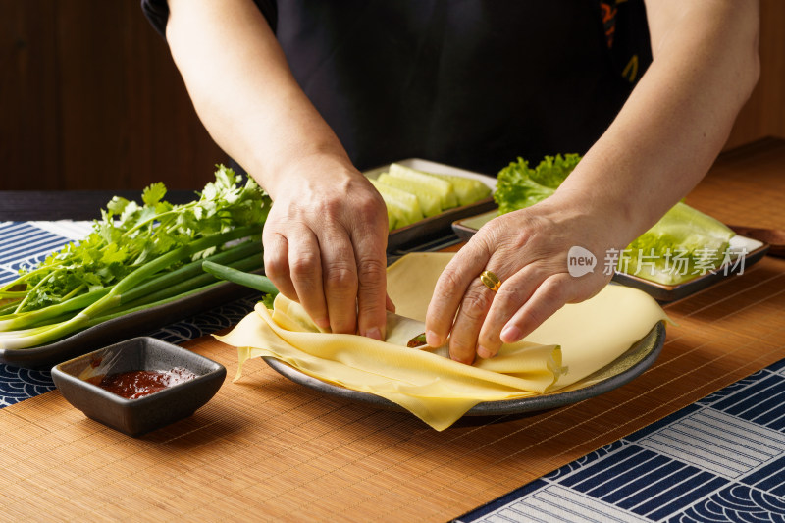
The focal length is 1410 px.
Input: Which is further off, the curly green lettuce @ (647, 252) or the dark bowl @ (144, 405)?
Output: the curly green lettuce
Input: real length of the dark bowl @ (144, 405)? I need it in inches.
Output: 4.1 in
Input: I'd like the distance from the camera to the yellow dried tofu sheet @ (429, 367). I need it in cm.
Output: 89.9 cm
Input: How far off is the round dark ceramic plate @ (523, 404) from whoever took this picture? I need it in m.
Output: 0.863 m
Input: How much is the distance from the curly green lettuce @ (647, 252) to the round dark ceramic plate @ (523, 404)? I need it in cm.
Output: 30.5 cm
